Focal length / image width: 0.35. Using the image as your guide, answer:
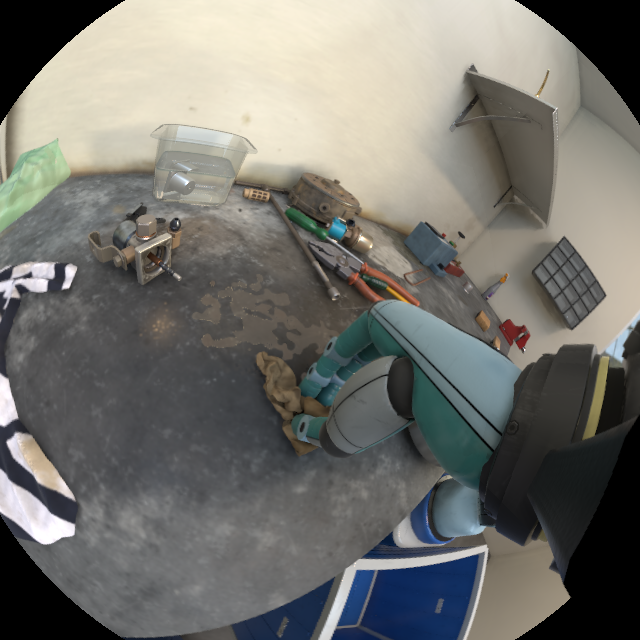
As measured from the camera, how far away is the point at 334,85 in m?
0.30

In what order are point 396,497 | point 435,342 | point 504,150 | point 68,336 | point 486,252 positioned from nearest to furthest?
point 435,342
point 68,336
point 396,497
point 504,150
point 486,252

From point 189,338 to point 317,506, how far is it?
0.18m

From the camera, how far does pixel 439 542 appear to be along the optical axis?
0.28 meters

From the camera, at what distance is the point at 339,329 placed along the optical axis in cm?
29.2

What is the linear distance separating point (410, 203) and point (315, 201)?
1.610 ft

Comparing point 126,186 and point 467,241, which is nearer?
point 126,186

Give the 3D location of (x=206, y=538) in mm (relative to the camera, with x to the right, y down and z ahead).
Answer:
(-79, 152, 89)

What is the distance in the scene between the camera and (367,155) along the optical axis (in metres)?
0.49

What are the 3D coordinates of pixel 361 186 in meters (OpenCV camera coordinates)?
(0.124, -0.398, 0.585)

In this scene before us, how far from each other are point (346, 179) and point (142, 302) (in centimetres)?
58.5

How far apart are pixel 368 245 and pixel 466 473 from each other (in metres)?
0.45

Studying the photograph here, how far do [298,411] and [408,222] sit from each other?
2.863ft

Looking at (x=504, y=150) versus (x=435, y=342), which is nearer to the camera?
(x=435, y=342)

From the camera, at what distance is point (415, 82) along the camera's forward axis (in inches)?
12.10

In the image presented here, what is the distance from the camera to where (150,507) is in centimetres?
8.4

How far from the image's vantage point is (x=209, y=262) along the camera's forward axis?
0.25m

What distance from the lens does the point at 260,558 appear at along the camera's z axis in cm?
9.4

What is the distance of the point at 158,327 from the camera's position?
171 millimetres

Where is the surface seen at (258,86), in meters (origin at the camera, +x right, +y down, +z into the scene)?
(-0.119, -0.453, 0.257)

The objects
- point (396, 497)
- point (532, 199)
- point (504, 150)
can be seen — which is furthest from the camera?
point (532, 199)

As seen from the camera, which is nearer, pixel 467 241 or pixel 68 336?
pixel 68 336

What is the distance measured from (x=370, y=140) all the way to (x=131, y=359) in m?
0.66
